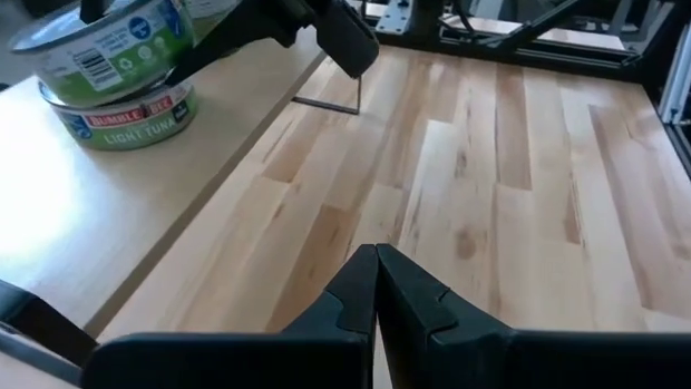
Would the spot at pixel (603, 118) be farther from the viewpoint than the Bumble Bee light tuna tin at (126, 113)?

yes

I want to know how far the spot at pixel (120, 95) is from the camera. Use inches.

That's 7.9 in.

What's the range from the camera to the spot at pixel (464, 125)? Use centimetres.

About 48.8 cm from the camera.

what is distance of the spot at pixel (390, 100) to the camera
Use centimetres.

Somewhere near 52.6 cm.

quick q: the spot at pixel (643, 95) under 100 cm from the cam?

yes

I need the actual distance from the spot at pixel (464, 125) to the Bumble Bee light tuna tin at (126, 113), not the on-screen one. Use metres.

Close to 0.404 m.

